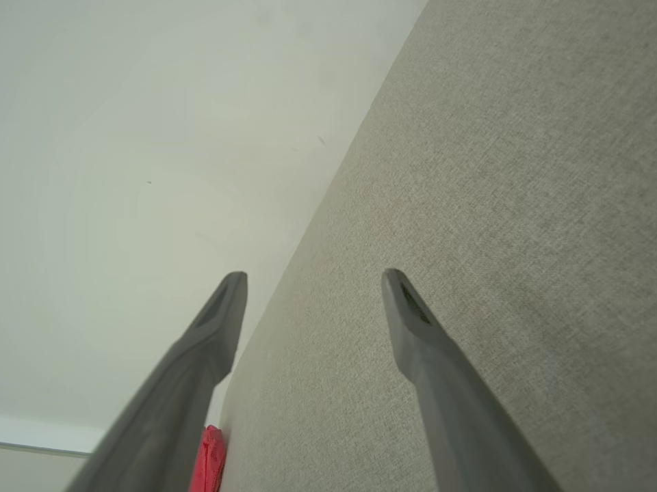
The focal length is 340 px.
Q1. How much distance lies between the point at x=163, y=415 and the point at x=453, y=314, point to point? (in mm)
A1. 139 mm

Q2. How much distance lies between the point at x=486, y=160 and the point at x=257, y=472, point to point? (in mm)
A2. 358 mm

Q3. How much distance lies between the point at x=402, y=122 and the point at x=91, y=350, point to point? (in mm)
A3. 994 mm

